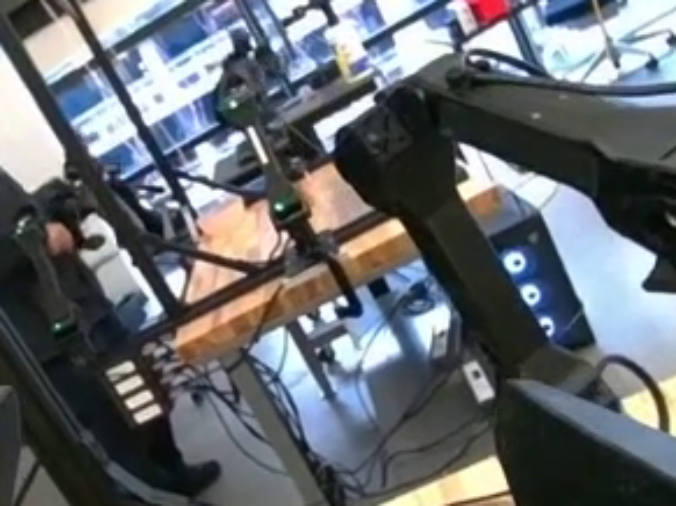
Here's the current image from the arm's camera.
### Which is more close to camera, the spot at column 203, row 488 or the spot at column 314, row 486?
The spot at column 314, row 486.

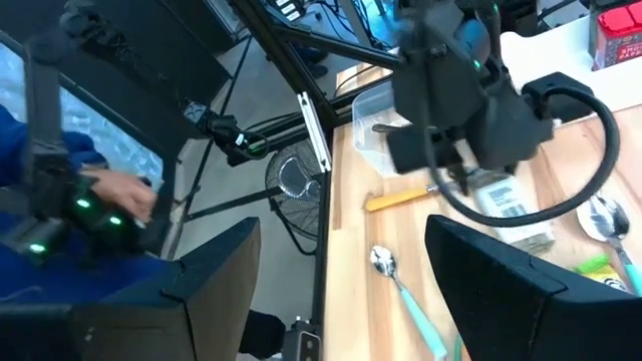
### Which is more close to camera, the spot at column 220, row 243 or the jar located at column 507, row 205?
The spot at column 220, row 243.

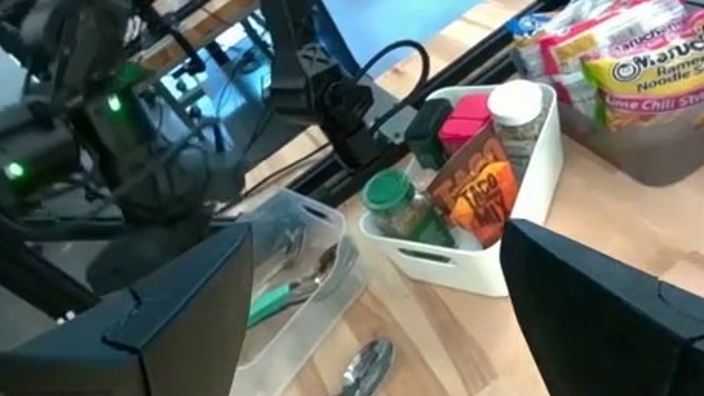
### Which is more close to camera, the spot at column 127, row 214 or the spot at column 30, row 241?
The spot at column 127, row 214.

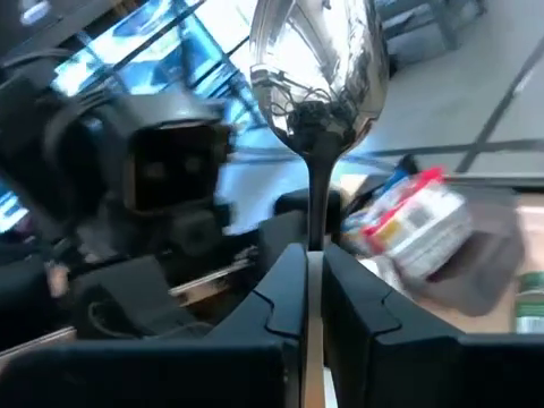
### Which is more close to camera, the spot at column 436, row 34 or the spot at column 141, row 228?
The spot at column 141, row 228.

